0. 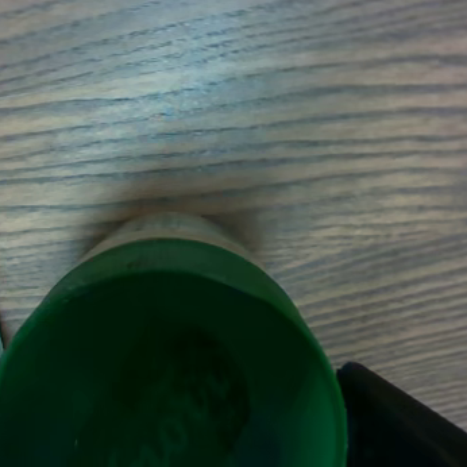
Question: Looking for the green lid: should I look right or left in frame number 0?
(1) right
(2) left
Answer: 2

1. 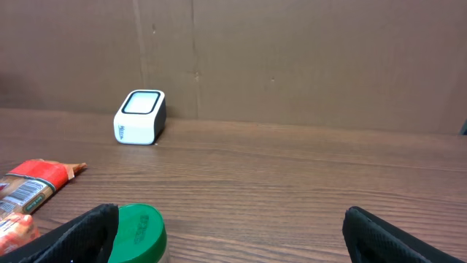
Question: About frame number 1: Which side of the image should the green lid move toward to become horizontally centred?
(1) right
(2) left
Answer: 1

